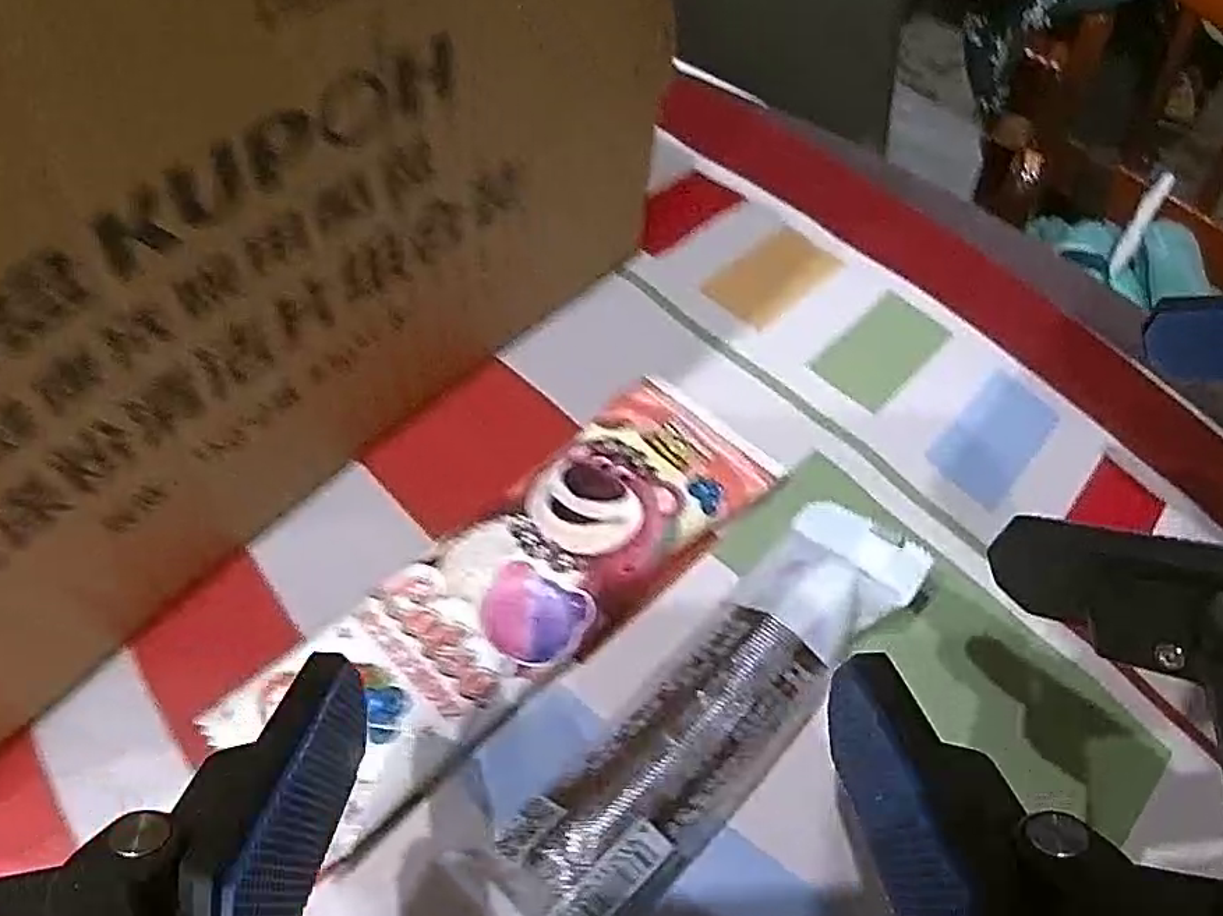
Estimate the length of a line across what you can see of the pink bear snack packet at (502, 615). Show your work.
Physical size ≈ 3.4 cm
Edges: (441, 542), (552, 675)
Apparent size = √((552 - 441)² + (675 - 542)²) = 173 px
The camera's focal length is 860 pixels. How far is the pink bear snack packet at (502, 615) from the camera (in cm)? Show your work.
Distance from the camera = focal length × physical size / apparent size = 860 × 3.4 / 173 = 16.9 cm
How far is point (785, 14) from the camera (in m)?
0.575
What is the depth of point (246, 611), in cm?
16.8
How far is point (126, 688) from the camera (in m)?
0.156
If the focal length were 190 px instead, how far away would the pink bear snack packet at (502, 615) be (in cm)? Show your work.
Distance from the camera = focal length × physical size / apparent size = 190 × 3.4 / 173 = 3.7 cm
